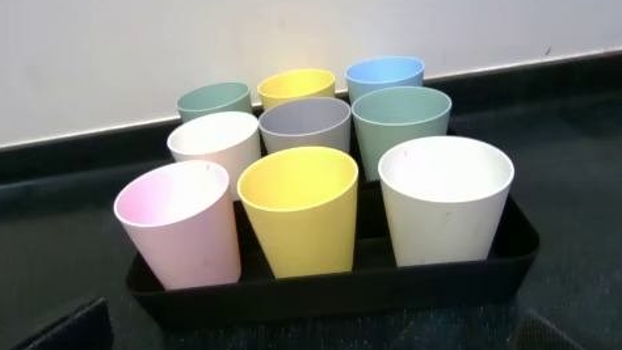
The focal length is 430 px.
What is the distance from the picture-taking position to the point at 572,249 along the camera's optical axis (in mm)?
301

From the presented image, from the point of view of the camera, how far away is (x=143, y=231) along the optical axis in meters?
0.26

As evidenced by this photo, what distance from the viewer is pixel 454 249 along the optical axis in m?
0.26

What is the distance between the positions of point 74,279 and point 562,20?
543 mm

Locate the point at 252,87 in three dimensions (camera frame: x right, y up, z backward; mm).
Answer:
(-67, 100, -489)

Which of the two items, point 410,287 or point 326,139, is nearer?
point 410,287

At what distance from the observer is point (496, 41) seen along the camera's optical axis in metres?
0.47

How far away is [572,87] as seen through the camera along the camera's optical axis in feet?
1.60

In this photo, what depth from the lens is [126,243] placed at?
386mm

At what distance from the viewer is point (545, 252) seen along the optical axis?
30.4cm

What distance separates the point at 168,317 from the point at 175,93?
29.6 centimetres

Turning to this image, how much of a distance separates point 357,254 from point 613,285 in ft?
0.54

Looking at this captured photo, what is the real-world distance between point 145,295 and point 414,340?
0.17 m

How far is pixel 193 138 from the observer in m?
0.39

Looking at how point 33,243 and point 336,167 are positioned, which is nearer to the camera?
point 336,167

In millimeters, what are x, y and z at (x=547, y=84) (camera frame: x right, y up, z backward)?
(260, 99, -485)

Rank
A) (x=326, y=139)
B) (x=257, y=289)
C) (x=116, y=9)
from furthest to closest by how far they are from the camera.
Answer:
(x=116, y=9)
(x=326, y=139)
(x=257, y=289)

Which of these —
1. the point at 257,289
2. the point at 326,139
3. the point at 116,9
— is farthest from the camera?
the point at 116,9

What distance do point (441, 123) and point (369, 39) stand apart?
0.17m

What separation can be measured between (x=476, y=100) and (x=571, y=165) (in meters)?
0.13

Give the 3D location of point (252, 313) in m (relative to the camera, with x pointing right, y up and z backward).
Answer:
(-0.040, -0.094, -0.281)

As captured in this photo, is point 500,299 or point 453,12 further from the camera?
point 453,12

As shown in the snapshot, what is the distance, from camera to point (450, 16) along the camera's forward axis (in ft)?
1.49
